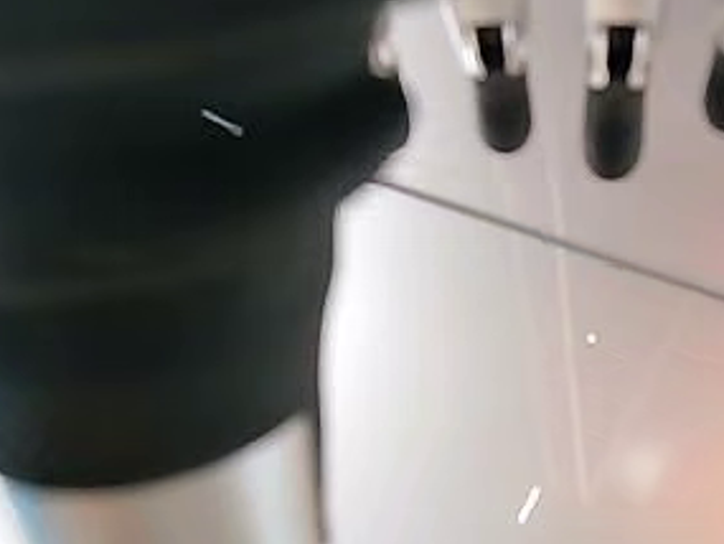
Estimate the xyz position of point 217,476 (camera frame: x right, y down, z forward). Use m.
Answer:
(-0.012, 0.018, 0.072)

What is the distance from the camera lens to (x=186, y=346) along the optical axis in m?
0.068

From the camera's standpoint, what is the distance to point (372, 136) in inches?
2.69

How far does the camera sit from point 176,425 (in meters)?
0.070

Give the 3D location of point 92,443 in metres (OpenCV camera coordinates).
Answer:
(-0.021, 0.014, 0.070)

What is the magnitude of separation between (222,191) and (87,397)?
0.020 m

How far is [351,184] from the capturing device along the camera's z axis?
69mm

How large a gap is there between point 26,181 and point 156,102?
0.034ft

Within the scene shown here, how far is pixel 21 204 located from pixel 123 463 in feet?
0.074

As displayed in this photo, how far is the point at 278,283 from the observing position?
0.224 ft

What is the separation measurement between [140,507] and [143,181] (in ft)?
0.093

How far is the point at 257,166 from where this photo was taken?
0.064 metres

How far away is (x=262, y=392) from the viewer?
72 millimetres

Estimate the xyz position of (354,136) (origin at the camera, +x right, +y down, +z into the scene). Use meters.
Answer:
(0.000, -0.011, 0.067)

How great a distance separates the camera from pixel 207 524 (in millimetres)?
74

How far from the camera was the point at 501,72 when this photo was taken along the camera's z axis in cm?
16.7

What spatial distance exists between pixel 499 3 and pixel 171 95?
4.11 inches
